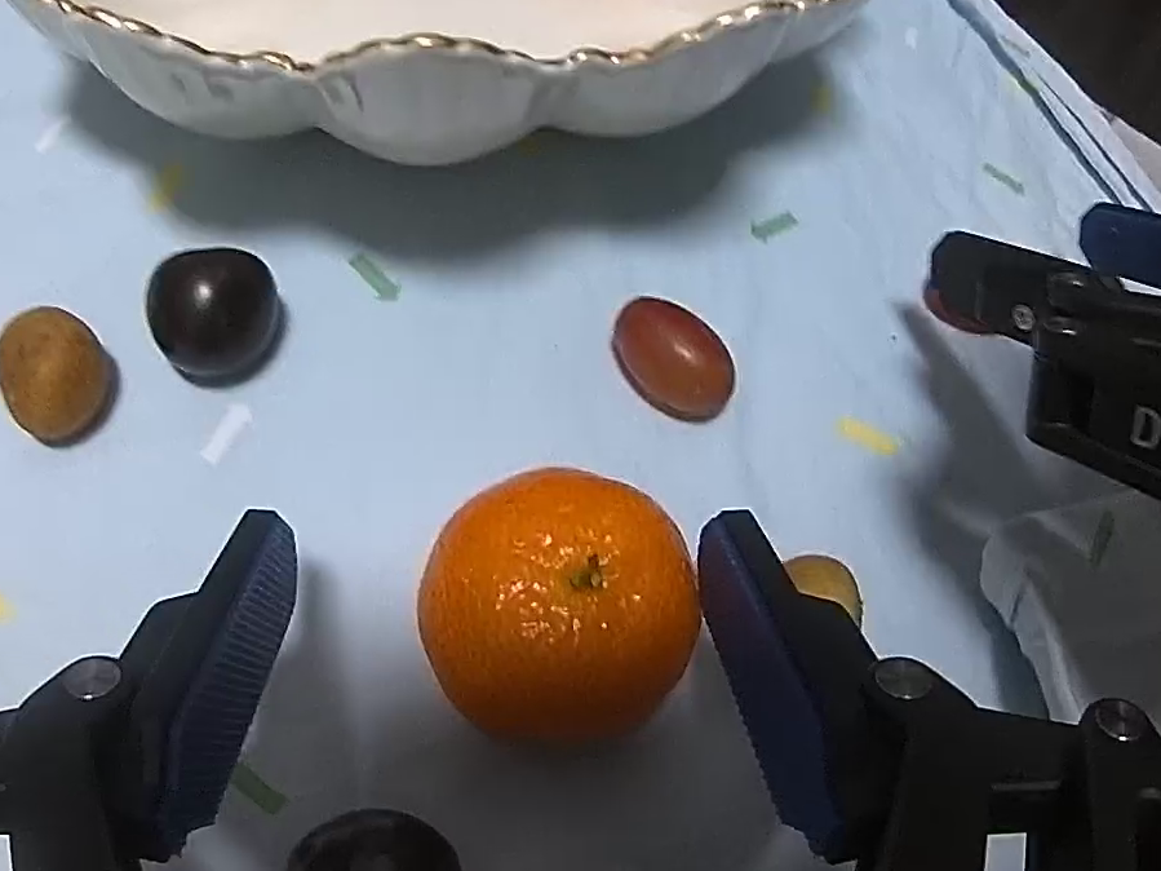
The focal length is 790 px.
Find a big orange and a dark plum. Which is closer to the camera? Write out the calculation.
Big orange: pixel (561, 601), depth ≈ 10.7 cm
Dark plum: pixel (215, 314), depth ≈ 15.2 cm
Depths: 10.7 < 15.2
Closer: big orange
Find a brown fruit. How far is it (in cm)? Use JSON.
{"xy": [53, 374], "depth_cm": 14.2}
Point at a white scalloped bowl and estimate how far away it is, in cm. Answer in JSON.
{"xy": [428, 87], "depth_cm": 13.2}
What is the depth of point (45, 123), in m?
0.206
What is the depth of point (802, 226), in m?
0.196
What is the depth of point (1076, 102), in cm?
23.5
